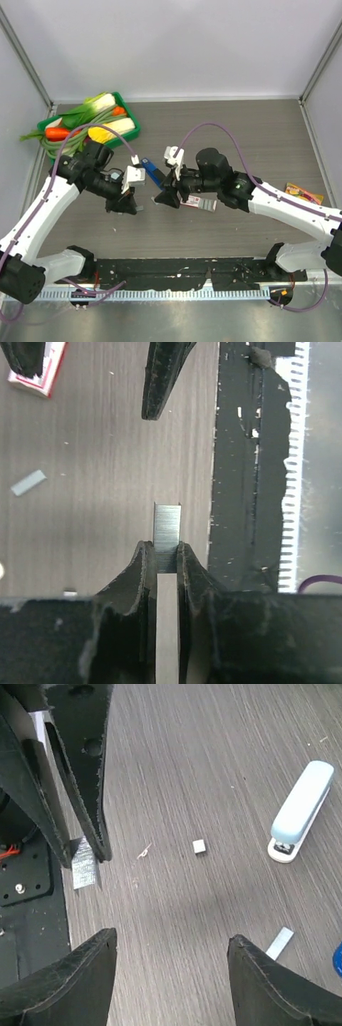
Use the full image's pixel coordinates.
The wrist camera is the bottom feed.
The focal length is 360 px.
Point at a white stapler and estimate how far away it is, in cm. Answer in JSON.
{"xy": [302, 812], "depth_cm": 32.9}
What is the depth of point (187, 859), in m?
0.392
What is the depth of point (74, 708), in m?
0.112
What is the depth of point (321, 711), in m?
0.423
